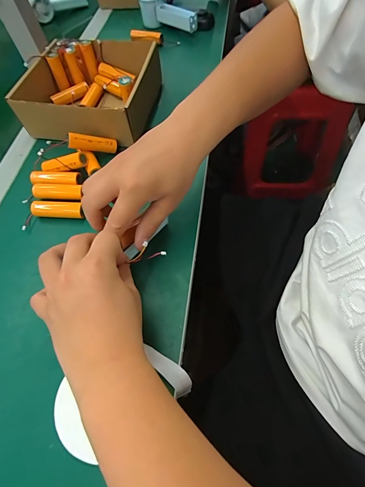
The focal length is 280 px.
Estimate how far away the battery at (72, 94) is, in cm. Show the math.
Endpoints: (53, 102), (88, 86)
Physical size ≈ 7.2 cm
Apparent size = √((88 − 53)² + (102 − 86)²) = 38 px
Distance = focal length × physical size ÷ apparent size = 280 × 7.2 ÷ 38 = 53.1 cm
